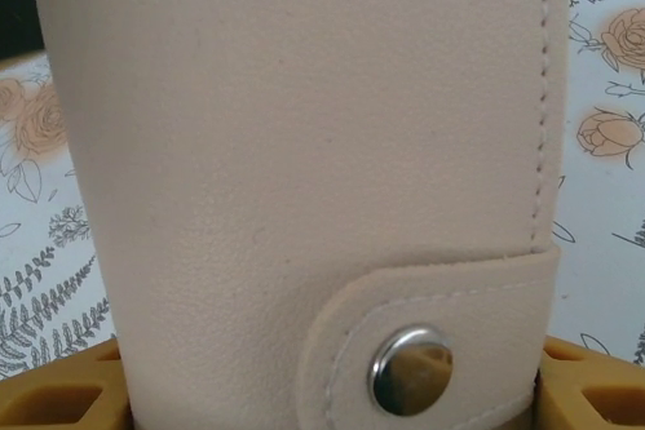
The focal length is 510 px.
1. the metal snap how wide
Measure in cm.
1.0 centimeters
